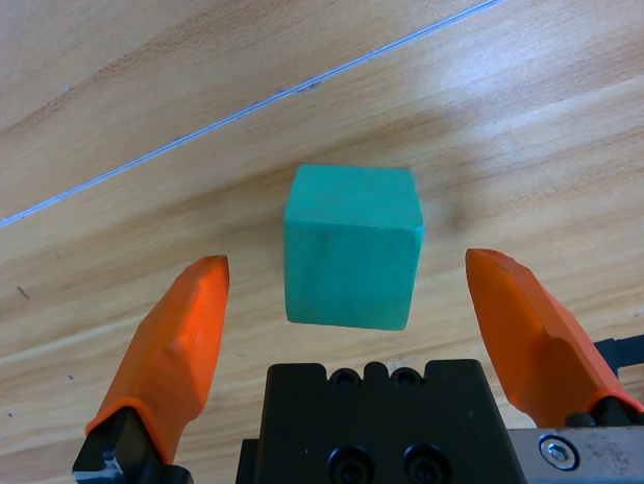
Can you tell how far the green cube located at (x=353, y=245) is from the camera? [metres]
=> 0.117
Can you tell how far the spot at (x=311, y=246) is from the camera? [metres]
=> 0.118
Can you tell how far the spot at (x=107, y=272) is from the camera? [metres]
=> 0.186
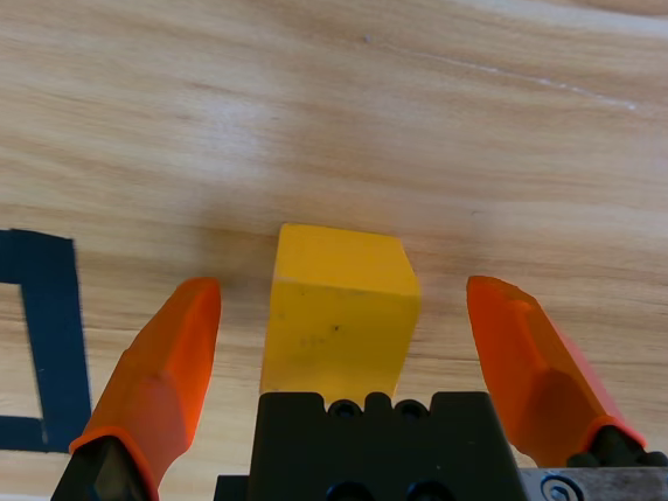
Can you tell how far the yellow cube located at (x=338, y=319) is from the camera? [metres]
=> 0.119
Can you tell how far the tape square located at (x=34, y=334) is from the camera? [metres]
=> 0.161
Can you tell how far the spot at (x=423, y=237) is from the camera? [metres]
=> 0.154
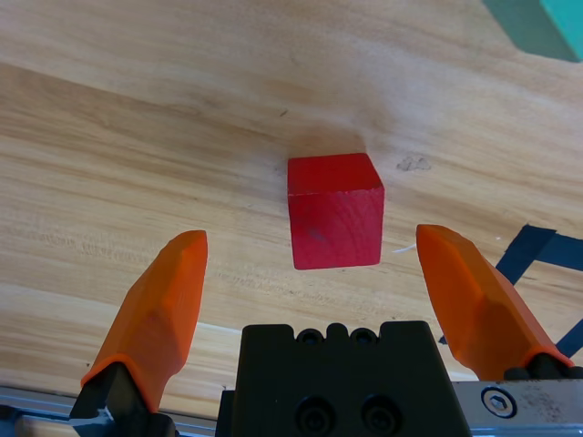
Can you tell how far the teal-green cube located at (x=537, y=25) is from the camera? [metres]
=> 0.125
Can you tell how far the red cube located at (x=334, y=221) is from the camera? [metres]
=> 0.153
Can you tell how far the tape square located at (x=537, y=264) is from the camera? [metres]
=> 0.216
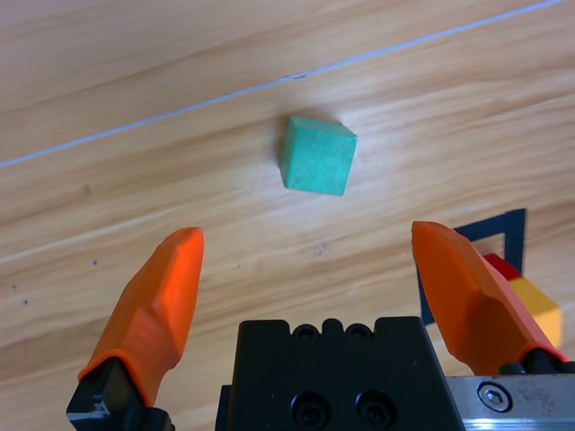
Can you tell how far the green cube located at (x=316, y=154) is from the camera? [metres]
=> 0.220
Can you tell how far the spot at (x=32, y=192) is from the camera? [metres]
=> 0.253
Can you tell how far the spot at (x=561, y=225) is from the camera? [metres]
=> 0.314
